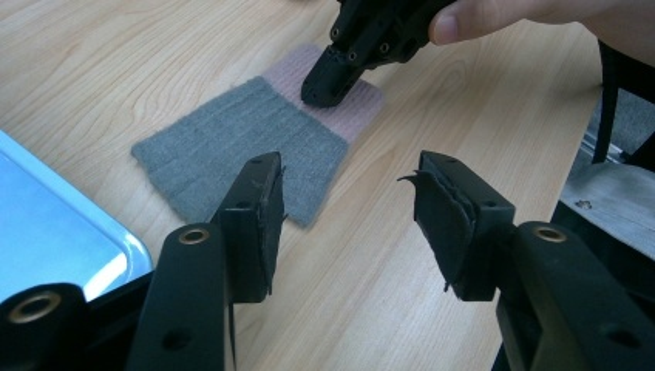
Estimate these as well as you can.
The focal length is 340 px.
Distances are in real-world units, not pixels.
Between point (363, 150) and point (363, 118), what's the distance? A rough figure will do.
28 mm
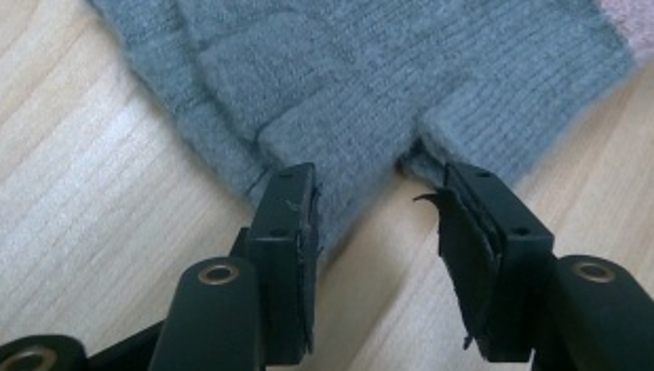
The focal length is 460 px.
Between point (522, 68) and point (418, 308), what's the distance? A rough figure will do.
73 mm
